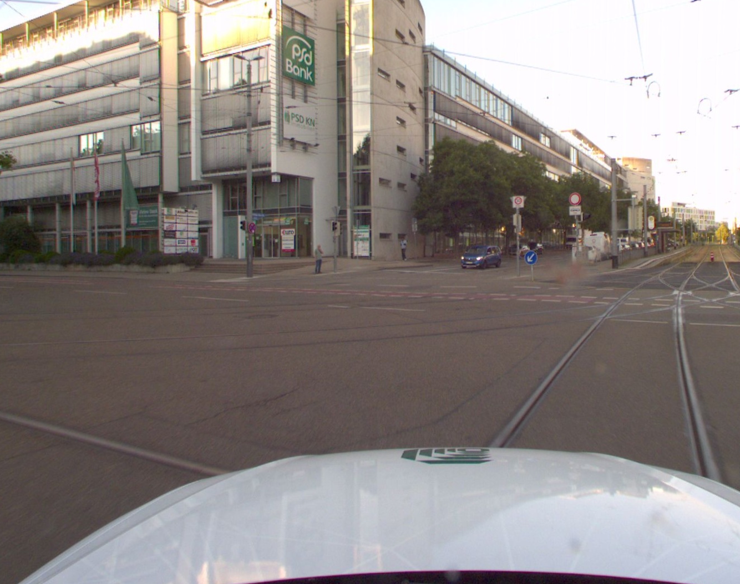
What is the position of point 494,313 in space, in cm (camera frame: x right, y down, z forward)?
(305, 50, 1272)

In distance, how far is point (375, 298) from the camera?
57.8 ft

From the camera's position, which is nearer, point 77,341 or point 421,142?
point 77,341

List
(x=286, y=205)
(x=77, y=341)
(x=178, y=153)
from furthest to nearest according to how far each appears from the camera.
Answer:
(x=178, y=153), (x=286, y=205), (x=77, y=341)

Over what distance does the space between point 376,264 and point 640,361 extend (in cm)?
3482

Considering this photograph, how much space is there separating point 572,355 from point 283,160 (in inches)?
1419

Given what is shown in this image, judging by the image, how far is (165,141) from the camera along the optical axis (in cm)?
4910

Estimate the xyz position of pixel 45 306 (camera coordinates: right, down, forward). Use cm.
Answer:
(-951, 34, 1759)

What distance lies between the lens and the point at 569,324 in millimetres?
10457

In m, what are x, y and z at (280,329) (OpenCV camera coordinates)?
(-1.69, 0.70, 11.12)

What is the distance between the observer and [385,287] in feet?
76.3

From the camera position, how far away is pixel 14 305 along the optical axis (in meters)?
18.0

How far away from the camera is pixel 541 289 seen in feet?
63.1

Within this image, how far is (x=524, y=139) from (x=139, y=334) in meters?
71.8

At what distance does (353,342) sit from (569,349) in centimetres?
359

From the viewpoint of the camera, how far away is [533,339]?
892cm

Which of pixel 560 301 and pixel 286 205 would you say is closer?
pixel 560 301

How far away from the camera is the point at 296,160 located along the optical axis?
41.8 m

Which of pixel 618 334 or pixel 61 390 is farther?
pixel 618 334

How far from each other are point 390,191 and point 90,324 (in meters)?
32.9

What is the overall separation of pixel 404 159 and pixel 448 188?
17.9ft

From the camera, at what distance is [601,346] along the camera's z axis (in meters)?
8.13

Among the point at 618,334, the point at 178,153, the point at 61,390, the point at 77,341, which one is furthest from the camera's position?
the point at 178,153
